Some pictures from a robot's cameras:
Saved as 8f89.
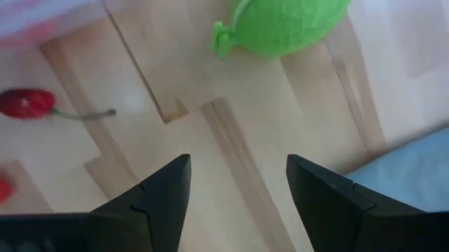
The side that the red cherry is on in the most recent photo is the left.
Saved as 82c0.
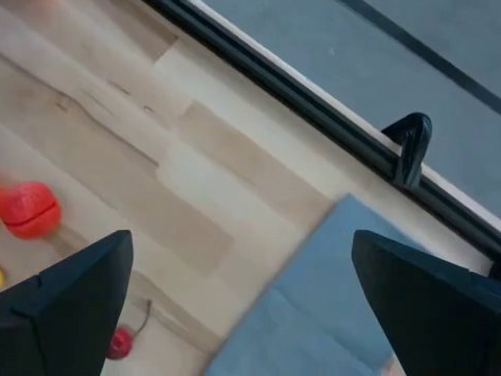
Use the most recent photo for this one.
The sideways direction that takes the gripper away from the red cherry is right.
